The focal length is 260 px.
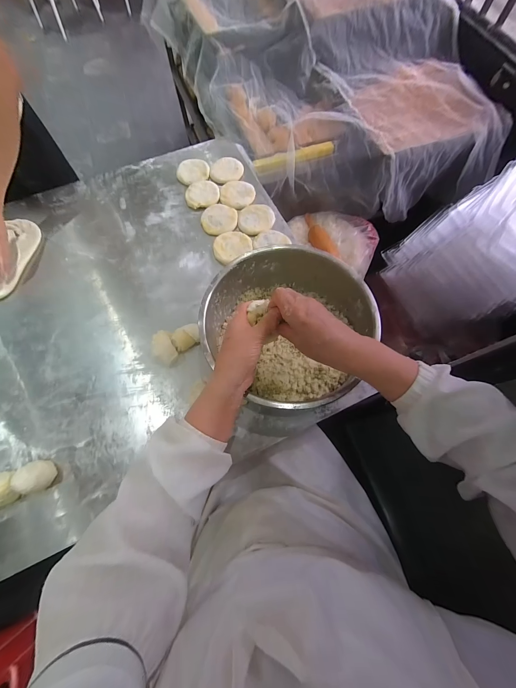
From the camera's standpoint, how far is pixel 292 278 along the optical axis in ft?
1.745

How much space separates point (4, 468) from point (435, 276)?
105.2 cm

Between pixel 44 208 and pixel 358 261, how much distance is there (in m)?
0.834

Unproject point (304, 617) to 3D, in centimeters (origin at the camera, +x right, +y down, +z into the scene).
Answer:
(3.6, 21.0, 20.1)

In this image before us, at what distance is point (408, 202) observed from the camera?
83.4 centimetres

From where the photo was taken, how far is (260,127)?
780 mm

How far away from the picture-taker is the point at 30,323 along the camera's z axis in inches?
21.44

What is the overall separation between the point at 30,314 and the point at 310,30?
109.4cm

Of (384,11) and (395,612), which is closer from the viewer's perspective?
(395,612)

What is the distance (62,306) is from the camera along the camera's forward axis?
0.560 metres

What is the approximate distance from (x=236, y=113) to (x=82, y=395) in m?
0.894

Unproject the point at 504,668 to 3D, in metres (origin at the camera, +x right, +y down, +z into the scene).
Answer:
(0.163, 0.215, 0.174)

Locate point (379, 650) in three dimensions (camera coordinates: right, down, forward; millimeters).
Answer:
(85, 215, 184)

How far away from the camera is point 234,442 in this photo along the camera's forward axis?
0.466 meters

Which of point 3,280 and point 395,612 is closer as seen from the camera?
point 395,612

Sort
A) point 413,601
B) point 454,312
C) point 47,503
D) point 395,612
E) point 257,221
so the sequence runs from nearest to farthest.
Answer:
point 395,612 < point 413,601 < point 47,503 < point 257,221 < point 454,312

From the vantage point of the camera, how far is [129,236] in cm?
62.4

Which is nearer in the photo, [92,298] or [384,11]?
[92,298]

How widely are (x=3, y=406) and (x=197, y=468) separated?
1.492ft

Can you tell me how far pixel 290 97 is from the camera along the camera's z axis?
0.832 metres

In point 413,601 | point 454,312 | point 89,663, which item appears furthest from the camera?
point 454,312

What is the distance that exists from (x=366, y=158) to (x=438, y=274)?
1.203 feet

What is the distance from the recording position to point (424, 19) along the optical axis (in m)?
0.793
